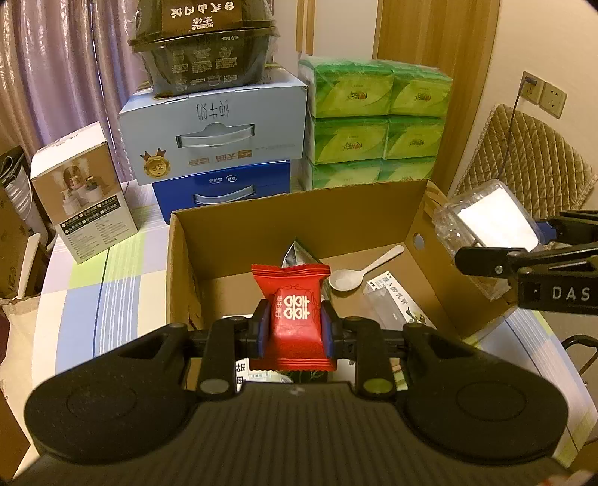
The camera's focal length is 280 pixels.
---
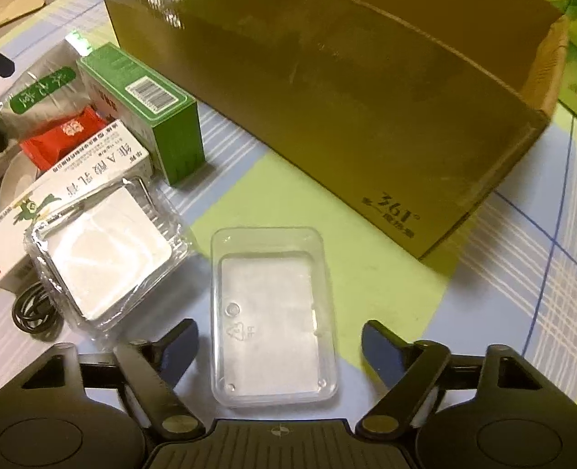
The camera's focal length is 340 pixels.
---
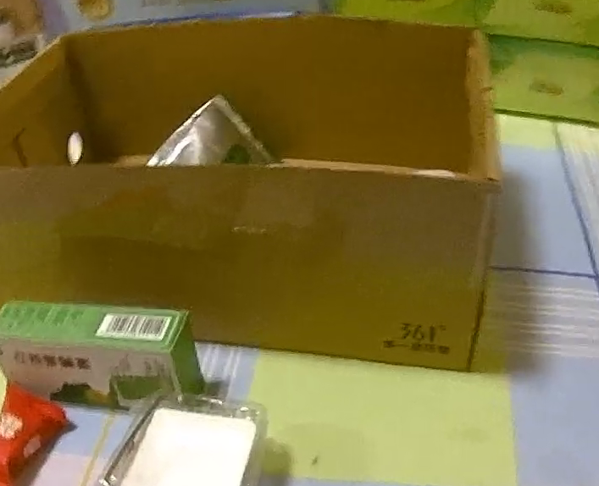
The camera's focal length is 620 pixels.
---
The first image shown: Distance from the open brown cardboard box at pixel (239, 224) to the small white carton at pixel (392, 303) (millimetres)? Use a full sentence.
The small white carton at pixel (392, 303) and the open brown cardboard box at pixel (239, 224) sit about 200 mm from each other.
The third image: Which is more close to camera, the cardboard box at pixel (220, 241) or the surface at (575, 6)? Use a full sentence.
Between the cardboard box at pixel (220, 241) and the surface at (575, 6), the one more in the foreground is the cardboard box at pixel (220, 241).
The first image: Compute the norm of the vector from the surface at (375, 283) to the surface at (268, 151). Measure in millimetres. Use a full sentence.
The real-world distance between the surface at (375, 283) and the surface at (268, 151) is approximately 252 mm.
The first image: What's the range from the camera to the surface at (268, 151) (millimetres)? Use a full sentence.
The surface at (268, 151) has a depth from the camera of 418 mm.
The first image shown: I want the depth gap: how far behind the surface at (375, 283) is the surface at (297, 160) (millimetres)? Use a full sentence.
The camera's distance to the surface at (297, 160) is greater than its distance to the surface at (375, 283) by 104 mm.
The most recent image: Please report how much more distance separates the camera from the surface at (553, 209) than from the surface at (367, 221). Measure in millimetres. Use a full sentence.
How much farther the surface at (553, 209) is than the surface at (367, 221) from the camera: 177 mm.
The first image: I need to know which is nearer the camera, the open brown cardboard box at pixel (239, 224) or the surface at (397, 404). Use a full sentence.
Comparing the open brown cardboard box at pixel (239, 224) with the surface at (397, 404), the nearer to the camera is the surface at (397, 404).
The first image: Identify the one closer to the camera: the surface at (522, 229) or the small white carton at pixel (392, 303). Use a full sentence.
Measured from the camera, the closer of the surface at (522, 229) and the small white carton at pixel (392, 303) is the surface at (522, 229).
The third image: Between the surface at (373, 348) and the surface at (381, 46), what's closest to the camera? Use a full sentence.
In the comparison between the surface at (373, 348) and the surface at (381, 46), the closer to the camera is the surface at (373, 348).
